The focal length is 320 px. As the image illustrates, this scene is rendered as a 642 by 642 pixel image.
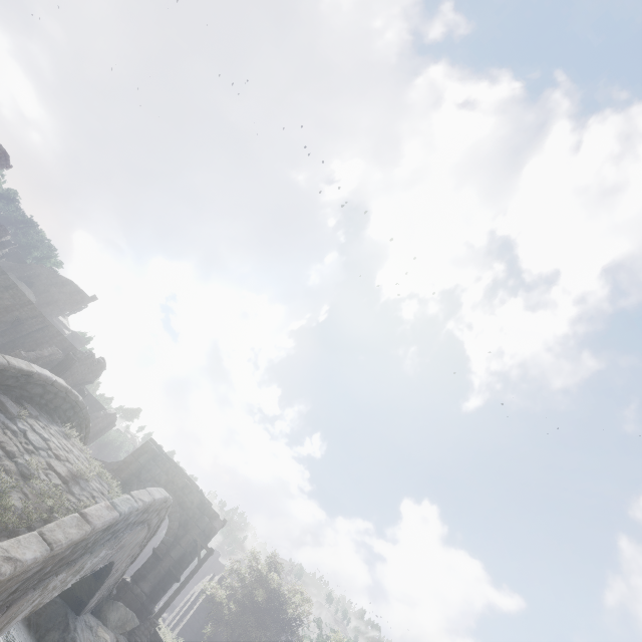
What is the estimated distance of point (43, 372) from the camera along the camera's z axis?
721cm

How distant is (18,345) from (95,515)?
125 ft

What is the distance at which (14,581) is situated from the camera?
3.57 metres

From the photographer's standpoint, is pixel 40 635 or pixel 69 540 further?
pixel 40 635

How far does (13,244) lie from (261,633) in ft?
247

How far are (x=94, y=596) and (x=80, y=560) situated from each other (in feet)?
21.5

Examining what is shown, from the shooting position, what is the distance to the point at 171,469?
2142 centimetres

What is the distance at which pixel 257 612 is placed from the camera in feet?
83.4

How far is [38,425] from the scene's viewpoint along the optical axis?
22.2 feet

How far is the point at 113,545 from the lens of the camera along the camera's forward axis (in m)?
6.27

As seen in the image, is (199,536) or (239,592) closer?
(199,536)

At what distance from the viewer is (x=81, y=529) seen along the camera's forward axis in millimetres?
4305

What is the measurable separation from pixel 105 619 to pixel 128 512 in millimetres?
11911

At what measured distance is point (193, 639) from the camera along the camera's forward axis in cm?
2850

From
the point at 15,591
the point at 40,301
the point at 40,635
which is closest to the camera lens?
the point at 15,591

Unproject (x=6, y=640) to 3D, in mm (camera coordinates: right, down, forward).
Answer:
(-8274, 8406, 8445)

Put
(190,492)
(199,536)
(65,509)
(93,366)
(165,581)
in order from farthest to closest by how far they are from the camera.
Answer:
(93,366) → (190,492) → (199,536) → (165,581) → (65,509)

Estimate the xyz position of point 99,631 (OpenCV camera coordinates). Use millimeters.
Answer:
(-7515, 10548, 10906)

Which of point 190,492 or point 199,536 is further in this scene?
point 190,492

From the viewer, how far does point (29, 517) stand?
15.2 feet

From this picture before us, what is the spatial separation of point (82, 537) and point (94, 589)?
25.1ft

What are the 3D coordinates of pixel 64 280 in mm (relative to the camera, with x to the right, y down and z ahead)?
(-53046, -8408, 66438)

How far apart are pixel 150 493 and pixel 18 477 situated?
2247 mm
